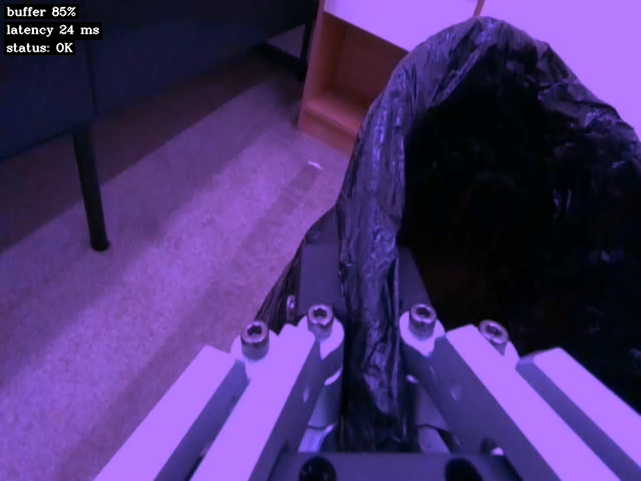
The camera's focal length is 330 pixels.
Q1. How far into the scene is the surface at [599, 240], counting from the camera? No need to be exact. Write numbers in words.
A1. Nineteen centimetres.

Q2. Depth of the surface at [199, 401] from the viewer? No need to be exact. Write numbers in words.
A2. Seven centimetres.

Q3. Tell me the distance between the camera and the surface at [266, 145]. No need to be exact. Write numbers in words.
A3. Ninety-three centimetres.

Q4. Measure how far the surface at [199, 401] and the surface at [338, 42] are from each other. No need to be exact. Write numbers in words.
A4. One hundred sixteen centimetres.

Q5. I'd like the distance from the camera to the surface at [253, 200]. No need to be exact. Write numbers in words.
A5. Seventy-six centimetres.

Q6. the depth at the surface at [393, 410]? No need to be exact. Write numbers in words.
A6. Eight centimetres.

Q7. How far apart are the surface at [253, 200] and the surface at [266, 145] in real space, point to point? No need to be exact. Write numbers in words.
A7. Twenty-one centimetres.

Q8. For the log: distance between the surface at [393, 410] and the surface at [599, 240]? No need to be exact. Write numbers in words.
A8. Eighteen centimetres.

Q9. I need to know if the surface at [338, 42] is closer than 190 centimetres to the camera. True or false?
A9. True.

